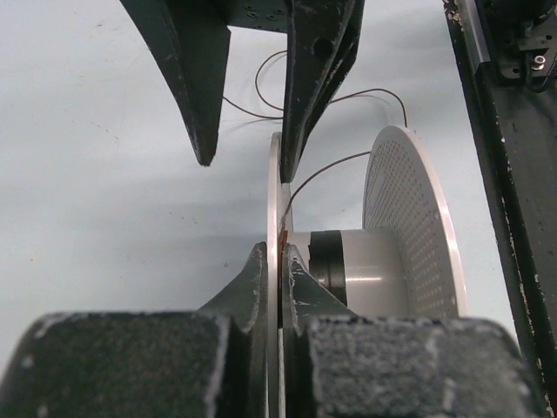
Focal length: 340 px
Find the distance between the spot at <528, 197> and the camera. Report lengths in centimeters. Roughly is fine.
31 centimeters.
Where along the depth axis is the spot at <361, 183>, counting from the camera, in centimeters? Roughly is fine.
34 centimeters.
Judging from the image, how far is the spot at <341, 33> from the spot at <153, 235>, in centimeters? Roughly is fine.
29 centimeters.
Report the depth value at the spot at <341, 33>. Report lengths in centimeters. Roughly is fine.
12 centimeters.
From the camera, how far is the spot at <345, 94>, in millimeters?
383 millimeters.
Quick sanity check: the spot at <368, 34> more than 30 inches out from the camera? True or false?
False.
